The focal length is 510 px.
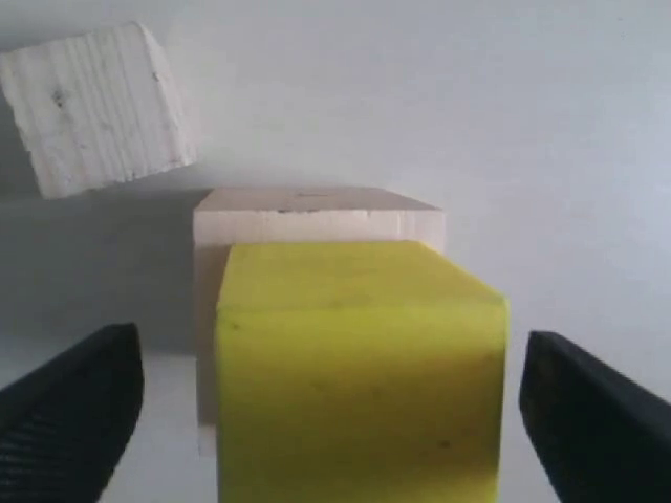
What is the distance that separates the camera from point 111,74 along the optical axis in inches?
6.76

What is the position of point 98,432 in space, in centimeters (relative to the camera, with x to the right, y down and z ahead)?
(-4.5, 3.9, 10.0)

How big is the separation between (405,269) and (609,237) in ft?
0.59

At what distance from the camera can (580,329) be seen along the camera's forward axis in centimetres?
26.8

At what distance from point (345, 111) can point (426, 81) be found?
4.0 cm

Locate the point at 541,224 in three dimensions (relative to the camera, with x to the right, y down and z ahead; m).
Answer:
(0.102, -0.002, 0.255)

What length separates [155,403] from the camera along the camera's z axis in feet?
0.79

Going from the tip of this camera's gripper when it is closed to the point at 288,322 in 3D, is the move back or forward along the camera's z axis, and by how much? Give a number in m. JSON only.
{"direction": "back", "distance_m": 0.021}

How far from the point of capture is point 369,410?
103 mm

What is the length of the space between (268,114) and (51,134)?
8.8 centimetres

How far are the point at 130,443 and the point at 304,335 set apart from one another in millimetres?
187

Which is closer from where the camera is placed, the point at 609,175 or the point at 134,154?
the point at 134,154

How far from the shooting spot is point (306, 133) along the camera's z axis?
0.23 meters

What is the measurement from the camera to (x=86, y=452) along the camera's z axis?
9.6 cm

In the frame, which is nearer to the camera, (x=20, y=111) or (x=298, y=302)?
(x=298, y=302)

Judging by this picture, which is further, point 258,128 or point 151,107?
point 258,128

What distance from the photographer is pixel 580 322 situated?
0.27 metres

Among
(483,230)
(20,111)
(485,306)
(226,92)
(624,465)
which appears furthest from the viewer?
(483,230)

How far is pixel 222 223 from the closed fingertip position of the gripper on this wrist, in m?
0.06

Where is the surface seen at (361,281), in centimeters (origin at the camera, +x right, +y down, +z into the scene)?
(0.6, 1.2, 11.8)

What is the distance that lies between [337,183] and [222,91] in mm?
64

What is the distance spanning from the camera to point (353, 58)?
230 mm

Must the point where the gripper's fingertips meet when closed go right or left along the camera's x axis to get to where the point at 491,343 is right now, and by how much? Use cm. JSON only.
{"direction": "right", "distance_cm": 3.0}

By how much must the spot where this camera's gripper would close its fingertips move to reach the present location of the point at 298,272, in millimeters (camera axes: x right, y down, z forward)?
(-10, -21, 5)

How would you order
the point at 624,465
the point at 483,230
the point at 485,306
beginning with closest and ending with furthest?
the point at 624,465 < the point at 485,306 < the point at 483,230

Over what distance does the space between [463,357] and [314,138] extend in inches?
5.88

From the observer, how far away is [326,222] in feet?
0.52
